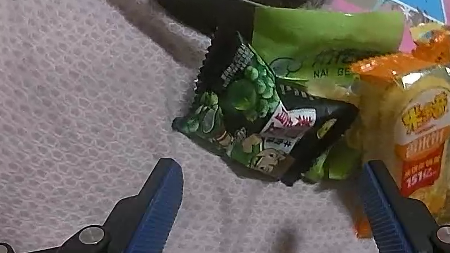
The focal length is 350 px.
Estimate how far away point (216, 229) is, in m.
0.138
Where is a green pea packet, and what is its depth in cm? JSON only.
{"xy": [267, 125], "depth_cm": 13.5}
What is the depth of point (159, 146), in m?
0.135
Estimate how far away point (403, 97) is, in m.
0.135
